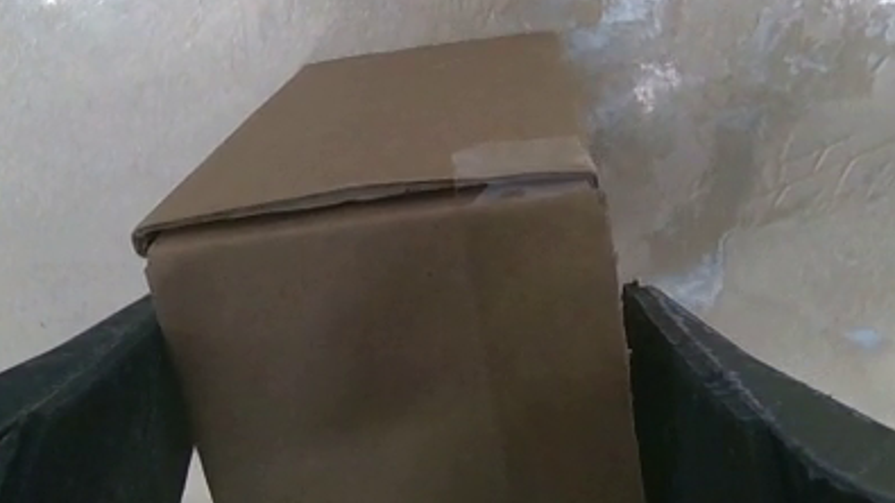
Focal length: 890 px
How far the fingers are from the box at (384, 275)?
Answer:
36 millimetres
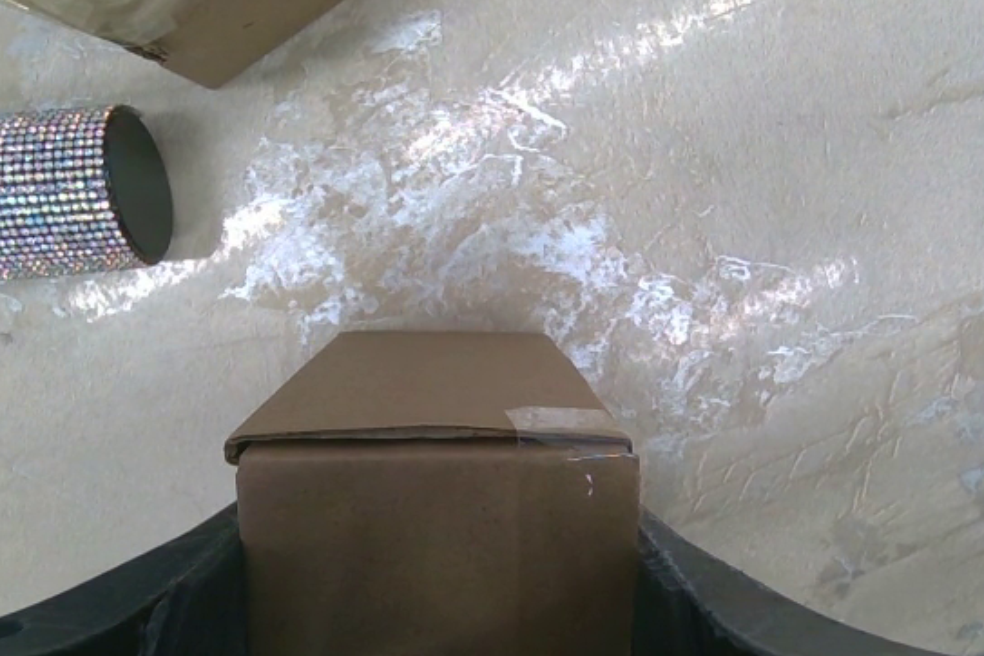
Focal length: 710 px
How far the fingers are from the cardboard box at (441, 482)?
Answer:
45 millimetres
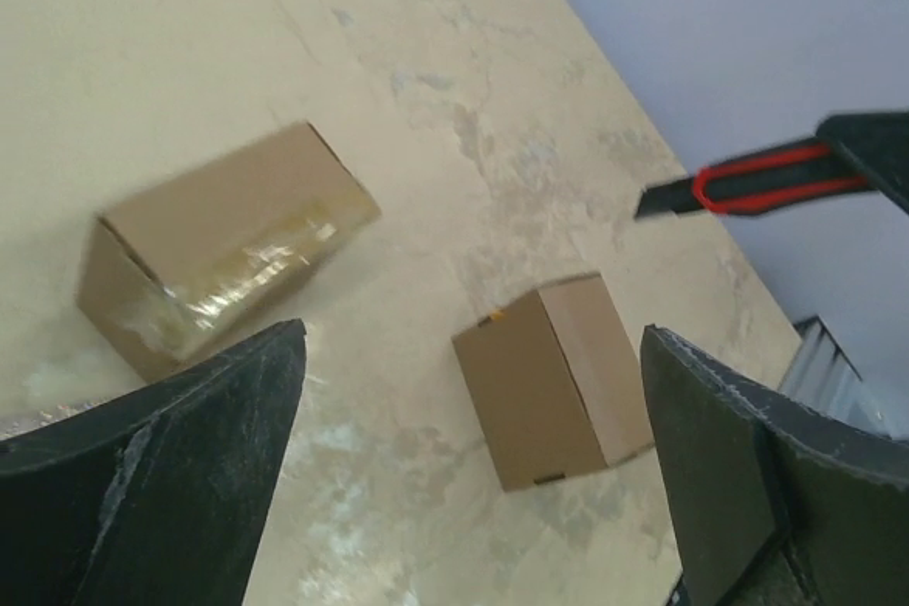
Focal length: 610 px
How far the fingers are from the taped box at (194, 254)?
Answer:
161 millimetres
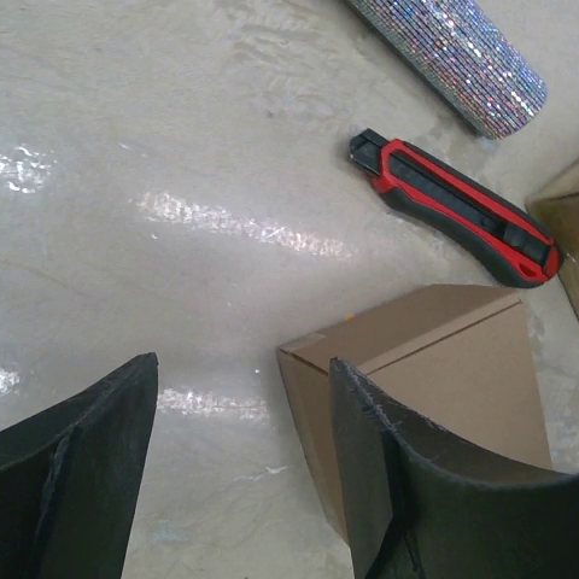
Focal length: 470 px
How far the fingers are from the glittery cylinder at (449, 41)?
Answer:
197 millimetres
